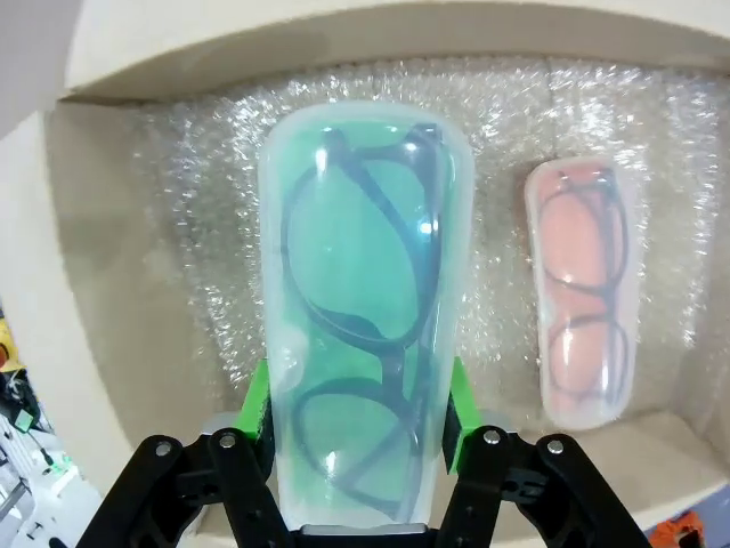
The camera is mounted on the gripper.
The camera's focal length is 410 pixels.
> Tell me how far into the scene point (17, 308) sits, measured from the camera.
182 mm.
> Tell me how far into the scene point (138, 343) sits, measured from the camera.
189 mm.
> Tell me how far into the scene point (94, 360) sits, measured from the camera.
160 mm.
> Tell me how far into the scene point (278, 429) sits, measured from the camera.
127 mm.
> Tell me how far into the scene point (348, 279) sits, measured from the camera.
117 mm.
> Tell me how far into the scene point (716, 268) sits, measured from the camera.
197 mm.
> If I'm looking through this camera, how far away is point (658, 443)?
221 mm.
